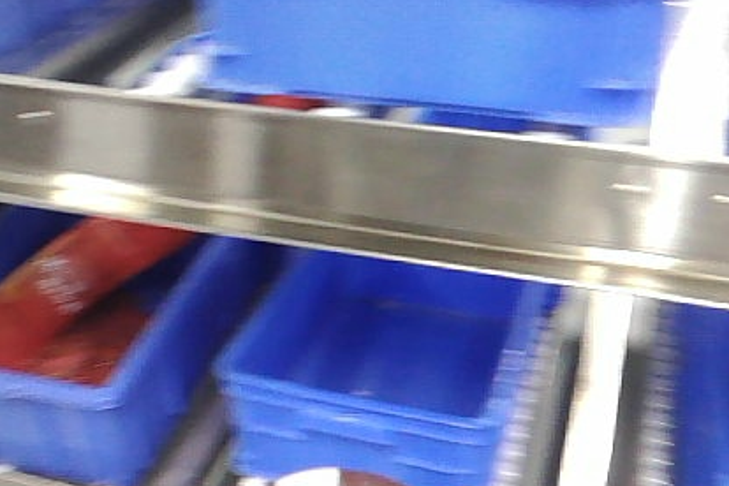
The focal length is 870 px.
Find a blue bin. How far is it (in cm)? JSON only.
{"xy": [374, 365], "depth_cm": 131.6}
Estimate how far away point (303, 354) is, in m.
1.279
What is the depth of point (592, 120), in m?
0.619
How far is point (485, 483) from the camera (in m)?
1.013
